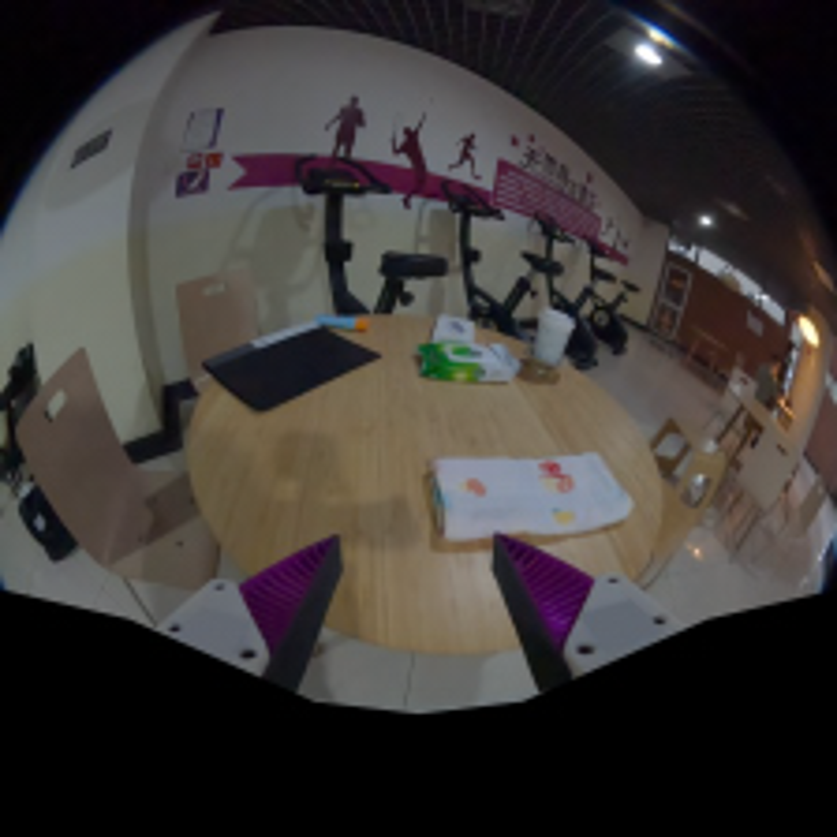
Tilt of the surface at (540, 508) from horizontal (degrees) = 2
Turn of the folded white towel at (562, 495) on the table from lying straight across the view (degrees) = 10
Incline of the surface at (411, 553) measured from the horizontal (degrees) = 0
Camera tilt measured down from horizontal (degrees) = 35
